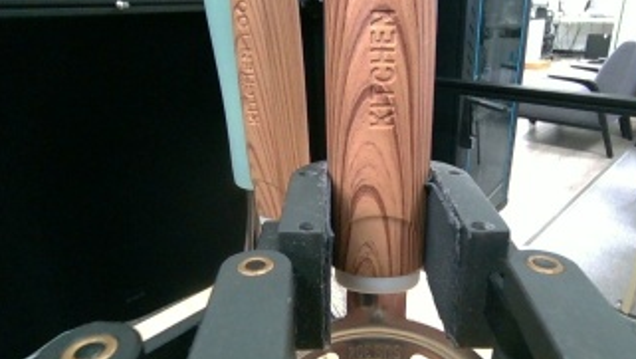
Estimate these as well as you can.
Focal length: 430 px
Q: Tell me if the surface at (601, 233) is nearer to the camera than 1 metre. Answer yes or no.
A: no
Q: If I drew a straight line from the surface at (593, 348) to the surface at (109, 296), how long would it be? No need to be exact.
A: 1.34 metres
Q: Does the surface at (593, 348) lie beyond 0.02 metres of the camera? Answer yes or no.
A: yes
Q: Which one is closer up, the surface at (325, 209) or the surface at (109, 296)?
A: the surface at (325, 209)
Q: Let me know the depth of the surface at (54, 161). No need to be exact.
A: 1.03 metres
Q: how far is it the surface at (54, 161) to the surface at (516, 183)
No need to be exact.
A: 2.25 metres
Q: If I'm looking through this camera, how far away is the surface at (430, 346)? No need to be exact.
A: 0.08 metres
